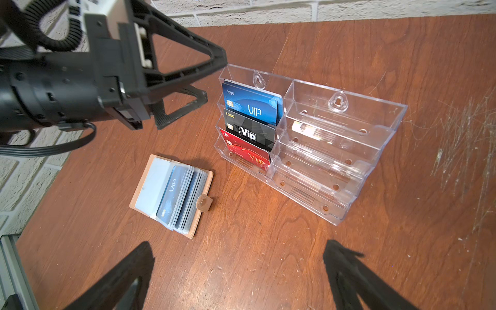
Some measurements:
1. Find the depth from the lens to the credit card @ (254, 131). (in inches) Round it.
roughly 9 in
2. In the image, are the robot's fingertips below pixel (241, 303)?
no
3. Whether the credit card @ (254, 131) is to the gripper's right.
yes
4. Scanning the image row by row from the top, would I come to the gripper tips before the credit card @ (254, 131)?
no
